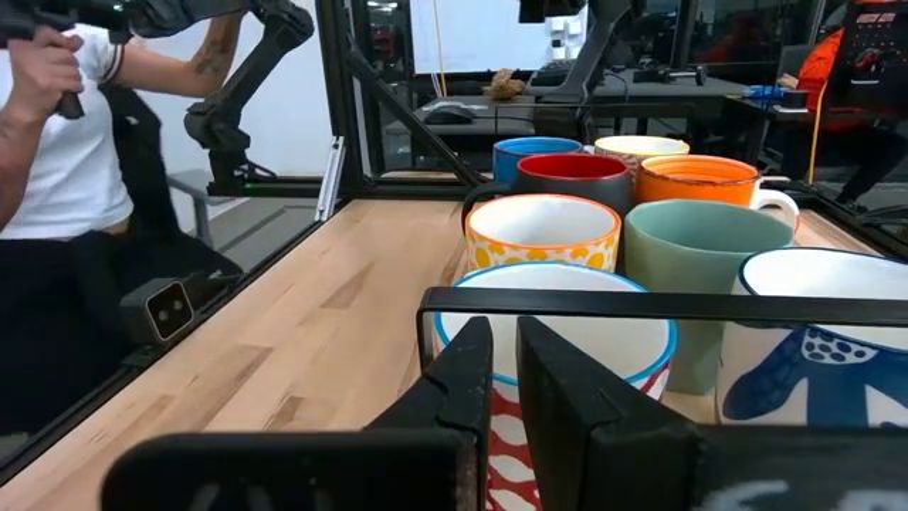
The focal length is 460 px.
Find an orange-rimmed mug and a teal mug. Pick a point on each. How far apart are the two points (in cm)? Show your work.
Orange-rimmed mug: pixel (531, 227), depth ≈ 29.1 cm
Teal mug: pixel (673, 263), depth ≈ 25.0 cm
Offset across the image ≈ 7.4 cm
Depth offset = 29.1 - 25.0 = 4.1 cm
Straight-line distance = √(offset across the image² + depth offset²) = √(7.4² + 4.1²) = 8.5 cm
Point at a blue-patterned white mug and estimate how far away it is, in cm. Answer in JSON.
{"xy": [809, 375], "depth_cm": 15.2}
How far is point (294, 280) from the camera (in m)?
0.535
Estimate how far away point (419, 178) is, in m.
0.864
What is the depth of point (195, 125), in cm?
81.4
